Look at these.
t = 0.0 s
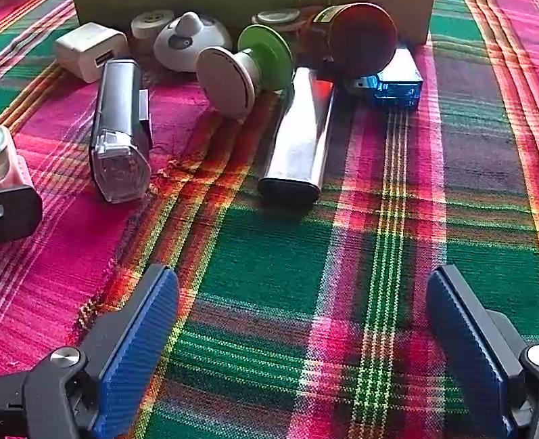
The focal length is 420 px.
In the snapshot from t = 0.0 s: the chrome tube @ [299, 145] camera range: 6 inches.
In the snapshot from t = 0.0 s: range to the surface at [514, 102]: 7 inches.
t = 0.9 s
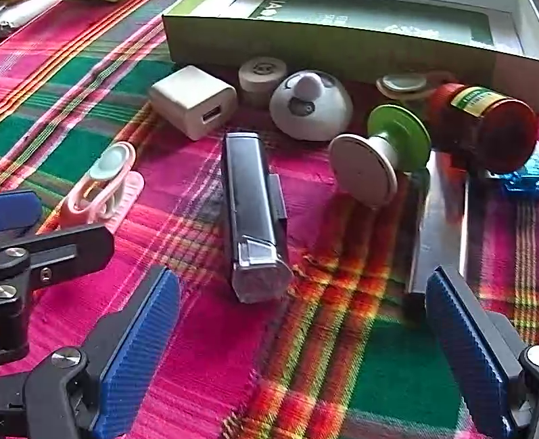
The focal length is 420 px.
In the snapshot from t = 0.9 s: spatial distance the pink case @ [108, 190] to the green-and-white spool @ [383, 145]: 5 inches.
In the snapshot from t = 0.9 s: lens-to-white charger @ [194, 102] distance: 8 inches.
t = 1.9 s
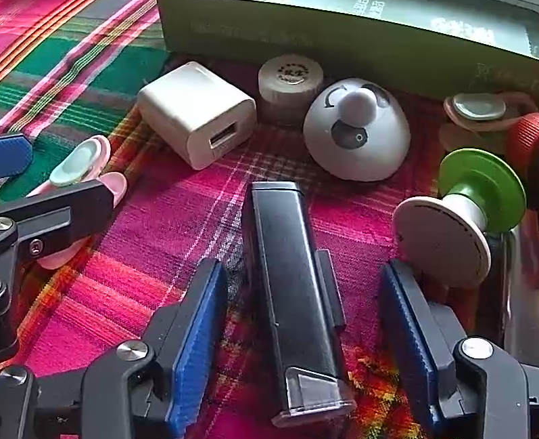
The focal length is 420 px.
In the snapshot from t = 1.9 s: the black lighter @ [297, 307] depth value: 4 inches.
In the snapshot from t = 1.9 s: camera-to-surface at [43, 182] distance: 6 inches.
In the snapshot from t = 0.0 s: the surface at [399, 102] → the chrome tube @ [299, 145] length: 2 inches.
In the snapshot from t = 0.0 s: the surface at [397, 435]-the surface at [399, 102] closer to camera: The surface at [397, 435].
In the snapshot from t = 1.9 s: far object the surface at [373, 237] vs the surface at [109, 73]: The surface at [109, 73].
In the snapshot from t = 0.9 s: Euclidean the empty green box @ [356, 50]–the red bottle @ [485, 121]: 4 inches.
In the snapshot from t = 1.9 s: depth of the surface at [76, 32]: 9 inches.
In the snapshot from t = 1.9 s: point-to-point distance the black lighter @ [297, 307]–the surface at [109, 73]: 7 inches.
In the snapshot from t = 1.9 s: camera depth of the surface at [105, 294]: 5 inches.
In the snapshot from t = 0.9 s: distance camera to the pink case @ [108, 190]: 7 inches.
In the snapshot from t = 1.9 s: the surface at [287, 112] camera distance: 6 inches.
